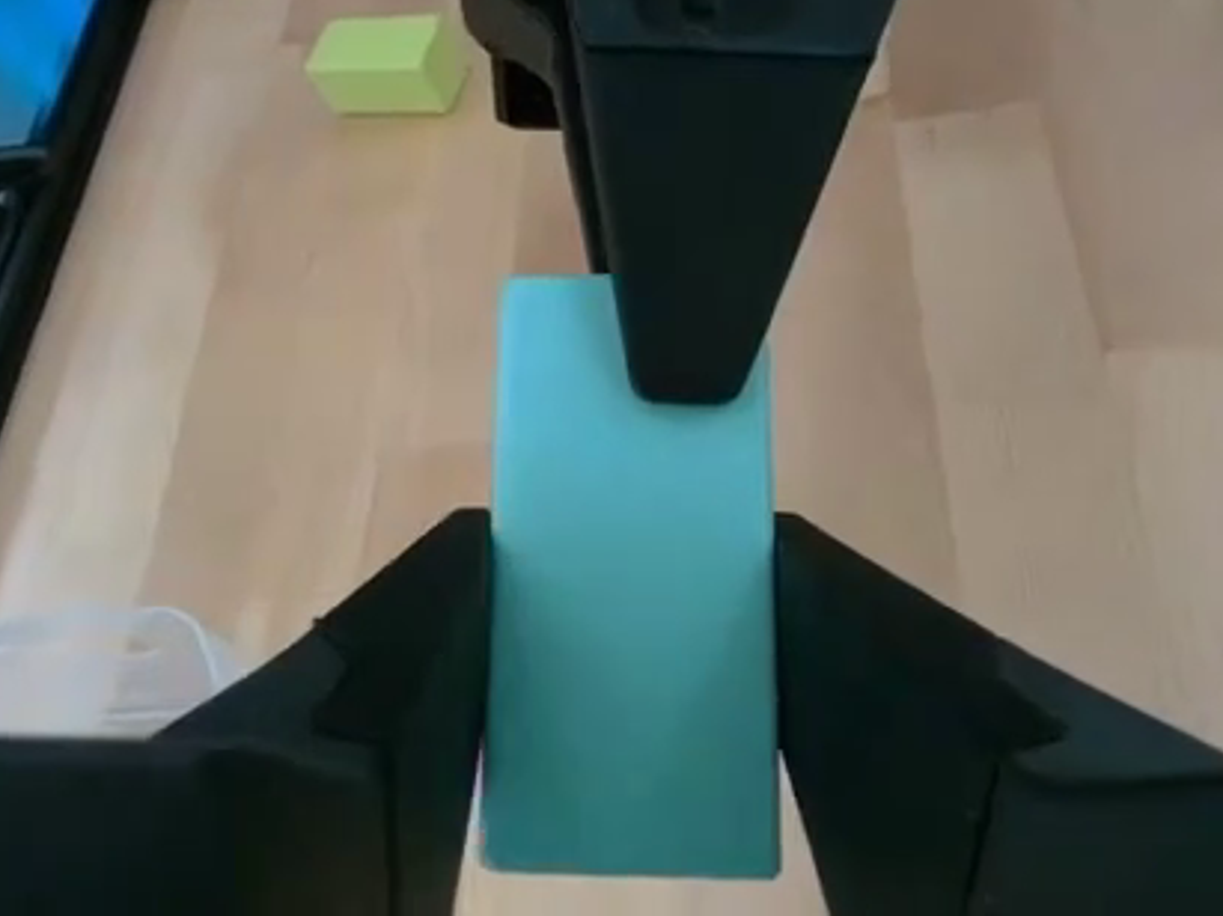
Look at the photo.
The true length of the yellow-green block at pixel column 385, row 63, not its pixel size, is 7.0 centimeters.
The width across the yellow-green block at pixel column 385, row 63 works out to 3.9 centimeters.
From the viewpoint of this photo, the yellow-green block at pixel column 385, row 63 is 40.9 centimeters away.
